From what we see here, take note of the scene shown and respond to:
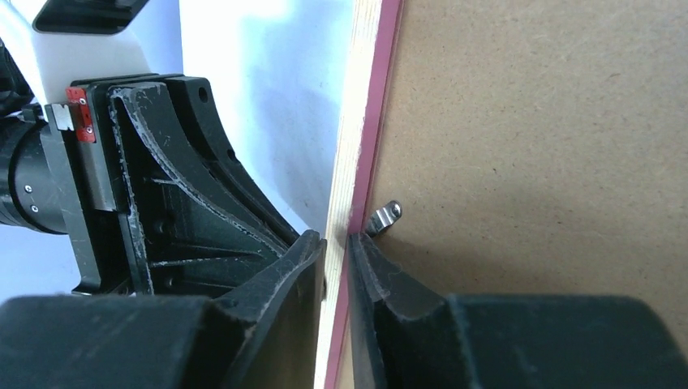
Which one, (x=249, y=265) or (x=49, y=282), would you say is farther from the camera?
(x=49, y=282)

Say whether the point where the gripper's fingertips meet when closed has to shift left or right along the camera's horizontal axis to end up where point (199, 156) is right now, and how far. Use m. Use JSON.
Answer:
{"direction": "left", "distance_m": 0.061}

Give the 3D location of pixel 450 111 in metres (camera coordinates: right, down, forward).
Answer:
(0.036, -0.027, 0.115)

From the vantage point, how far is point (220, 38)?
0.292 metres

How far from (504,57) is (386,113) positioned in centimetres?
4.9

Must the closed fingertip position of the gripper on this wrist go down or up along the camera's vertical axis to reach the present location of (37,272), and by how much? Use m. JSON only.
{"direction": "down", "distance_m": 0.086}

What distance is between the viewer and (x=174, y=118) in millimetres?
147

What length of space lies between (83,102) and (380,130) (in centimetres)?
11.0

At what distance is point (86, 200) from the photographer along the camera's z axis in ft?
0.467

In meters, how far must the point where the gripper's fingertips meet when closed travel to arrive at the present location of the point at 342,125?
0.048

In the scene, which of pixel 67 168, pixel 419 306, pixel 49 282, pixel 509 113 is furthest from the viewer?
pixel 49 282

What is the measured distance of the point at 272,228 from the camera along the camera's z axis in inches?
6.69

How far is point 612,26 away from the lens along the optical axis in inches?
2.95

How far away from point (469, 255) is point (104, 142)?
0.139 m

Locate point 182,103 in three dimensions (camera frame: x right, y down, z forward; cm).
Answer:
(-7.2, -4.1, 15.8)

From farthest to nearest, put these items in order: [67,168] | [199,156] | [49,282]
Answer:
[49,282], [199,156], [67,168]

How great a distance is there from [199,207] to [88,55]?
0.247ft

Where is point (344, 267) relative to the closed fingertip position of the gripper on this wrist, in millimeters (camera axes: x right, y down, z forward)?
(4, 17, 19)

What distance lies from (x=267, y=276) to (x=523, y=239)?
0.073m

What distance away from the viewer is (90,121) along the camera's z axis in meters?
0.127

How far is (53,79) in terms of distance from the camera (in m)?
0.127

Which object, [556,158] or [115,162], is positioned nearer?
[556,158]

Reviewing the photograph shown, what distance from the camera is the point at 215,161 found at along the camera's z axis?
162 millimetres

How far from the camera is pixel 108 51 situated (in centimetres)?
14.9

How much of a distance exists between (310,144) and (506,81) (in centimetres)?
11.9

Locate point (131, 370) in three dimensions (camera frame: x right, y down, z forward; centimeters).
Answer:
(-1.8, 1.5, 2.9)
